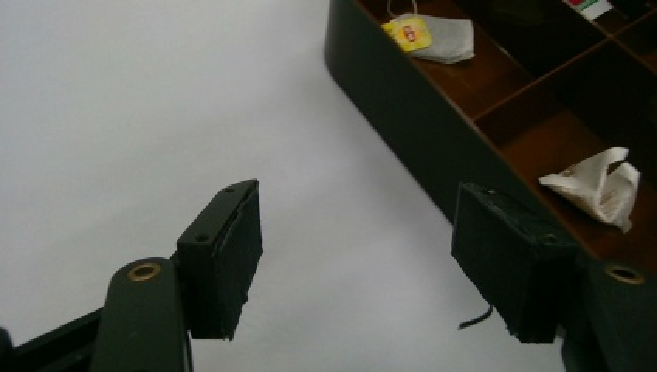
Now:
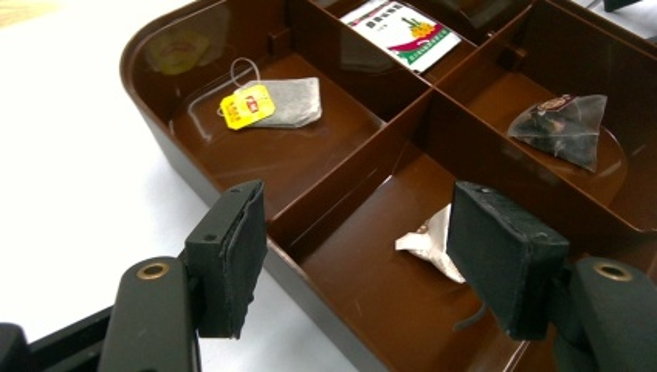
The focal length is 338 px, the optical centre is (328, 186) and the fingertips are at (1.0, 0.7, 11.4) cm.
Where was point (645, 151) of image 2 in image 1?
out of view
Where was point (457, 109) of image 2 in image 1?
[633, 63]
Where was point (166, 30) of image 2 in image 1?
out of view
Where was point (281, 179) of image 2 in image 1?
[423, 108]
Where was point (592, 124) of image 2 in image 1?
out of view
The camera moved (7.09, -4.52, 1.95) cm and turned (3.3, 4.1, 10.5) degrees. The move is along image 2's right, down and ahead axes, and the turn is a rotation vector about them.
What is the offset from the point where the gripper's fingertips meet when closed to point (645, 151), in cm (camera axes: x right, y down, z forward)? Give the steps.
Match in image 1: out of view, so can't triangulate
Depth ≈ 22.7 cm
Right of the camera ≈ 21.5 cm
Down from the camera ≈ -2.4 cm
From the fingertips = (right, down, depth) − fingertips = (21.5, -2.4, 22.7) − (1.0, 0.7, 11.4) = (20.5, -3.1, 11.3) cm
Would the fingertips close on that exact spot? no
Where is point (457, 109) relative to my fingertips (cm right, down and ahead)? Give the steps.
Match in image 1: (633, 63)
Lens distortion: small
With the camera's turn undone = (633, 63) rotated by (-3.3, -4.1, -10.5) degrees = (563, 44)
Disparity in x = 563 − 457 = 106 px
Pixels from centre = 563 − 328 = 235 px
Depth = (focal length × move right − pixels from centre × move ahead) / disparity = (338 × 7.09 − 235 × 1.95) / 106 = (2396.42 − 458.25) / 106 = 1938.17 / 106 = 18.3 cm
Right of the camera = (x − centre x) × depth / focal length = (457 − 328) × 18.3 / 338 = 7.0 cm
Down from the camera = (y − centre y) × depth / focal length = (109 − 186) × 18.3 / 338 = -4.2 cm
From the fingertips = (right, down, depth) − fingertips = (7.0, -4.2, 18.3) − (1.0, 0.7, 11.4) = (6.0, -4.9, 6.9) cm
Would the fingertips close on that exact spot? no
